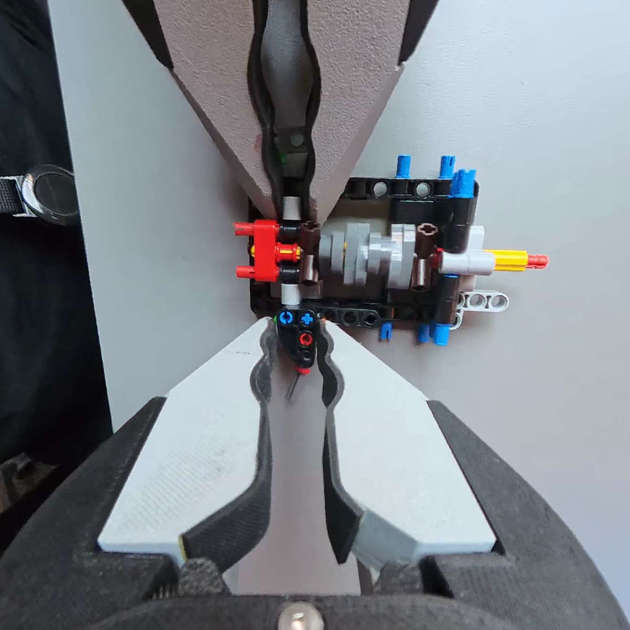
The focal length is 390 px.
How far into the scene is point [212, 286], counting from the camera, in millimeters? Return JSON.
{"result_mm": 182}

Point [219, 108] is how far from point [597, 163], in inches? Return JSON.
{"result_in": 5.5}

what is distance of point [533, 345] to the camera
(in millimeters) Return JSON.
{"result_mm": 171}

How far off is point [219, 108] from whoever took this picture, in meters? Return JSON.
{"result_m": 0.118}

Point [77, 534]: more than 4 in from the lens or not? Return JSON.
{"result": false}

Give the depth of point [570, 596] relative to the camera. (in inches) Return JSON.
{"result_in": 2.1}

